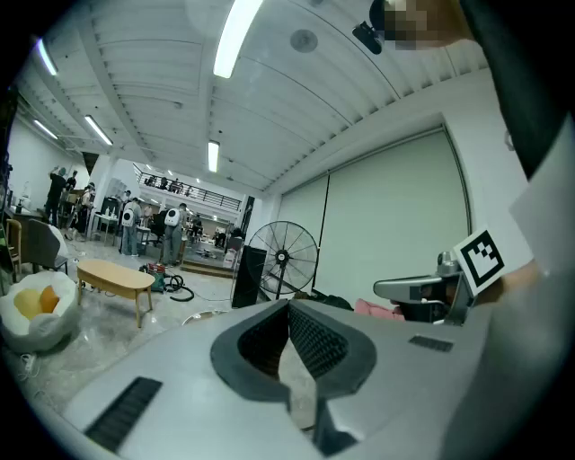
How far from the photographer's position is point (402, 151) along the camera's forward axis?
1201 millimetres

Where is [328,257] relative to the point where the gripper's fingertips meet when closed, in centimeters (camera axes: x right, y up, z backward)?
(60.4, -34.0, -184.4)

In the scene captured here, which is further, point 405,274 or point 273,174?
point 273,174

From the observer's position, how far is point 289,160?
2.782m

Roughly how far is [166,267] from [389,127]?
5.209 metres

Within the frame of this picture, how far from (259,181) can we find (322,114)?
9.504 ft

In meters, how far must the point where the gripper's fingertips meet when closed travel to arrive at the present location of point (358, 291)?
1.655

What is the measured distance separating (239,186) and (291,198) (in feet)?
7.055

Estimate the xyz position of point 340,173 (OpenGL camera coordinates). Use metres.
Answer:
(0.892, 0.973, -2.110)

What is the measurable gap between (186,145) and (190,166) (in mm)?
1189

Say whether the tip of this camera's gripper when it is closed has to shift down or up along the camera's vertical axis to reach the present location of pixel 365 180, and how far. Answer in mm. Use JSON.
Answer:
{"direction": "up", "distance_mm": 759}

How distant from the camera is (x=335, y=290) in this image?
169.2 cm

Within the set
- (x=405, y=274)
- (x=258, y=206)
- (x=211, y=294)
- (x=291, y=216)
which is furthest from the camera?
(x=258, y=206)

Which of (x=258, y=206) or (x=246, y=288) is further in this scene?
(x=258, y=206)

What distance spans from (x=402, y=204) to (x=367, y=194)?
1.622 ft

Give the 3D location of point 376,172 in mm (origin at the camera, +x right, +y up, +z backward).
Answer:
(1174, 765, -1510)

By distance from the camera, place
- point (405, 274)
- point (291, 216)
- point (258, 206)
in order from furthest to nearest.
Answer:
1. point (258, 206)
2. point (291, 216)
3. point (405, 274)

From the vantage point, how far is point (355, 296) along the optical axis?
4.641 ft

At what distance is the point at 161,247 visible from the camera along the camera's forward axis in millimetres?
3098

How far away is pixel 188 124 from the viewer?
1874 millimetres

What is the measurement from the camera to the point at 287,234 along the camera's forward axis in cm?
157.2

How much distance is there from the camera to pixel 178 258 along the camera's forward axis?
335.6 cm

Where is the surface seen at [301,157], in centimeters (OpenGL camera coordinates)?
(29.3, 153.4, -261.2)

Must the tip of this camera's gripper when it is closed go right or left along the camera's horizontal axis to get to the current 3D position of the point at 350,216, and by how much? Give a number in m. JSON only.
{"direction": "right", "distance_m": 0.871}

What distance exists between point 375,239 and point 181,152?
4.709 metres

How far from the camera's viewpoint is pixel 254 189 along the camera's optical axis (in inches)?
183.41

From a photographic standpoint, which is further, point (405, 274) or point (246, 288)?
point (246, 288)
